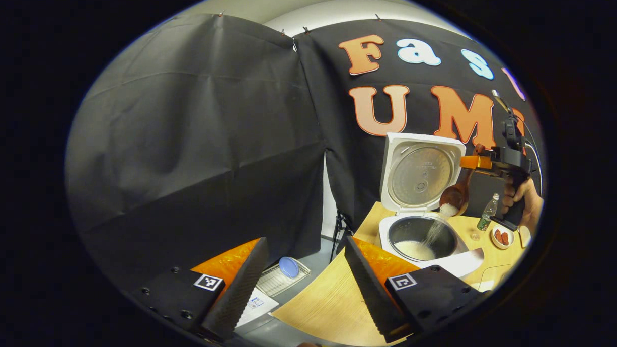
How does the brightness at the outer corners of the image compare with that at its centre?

The corners are much darker

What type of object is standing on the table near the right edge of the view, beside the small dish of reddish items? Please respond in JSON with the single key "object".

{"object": "bottle"}

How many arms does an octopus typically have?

Eight arms

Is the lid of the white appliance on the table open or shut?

Open

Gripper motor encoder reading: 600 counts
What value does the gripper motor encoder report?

The gripper motor encoder reports 600 counts.

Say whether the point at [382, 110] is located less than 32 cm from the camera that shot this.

no

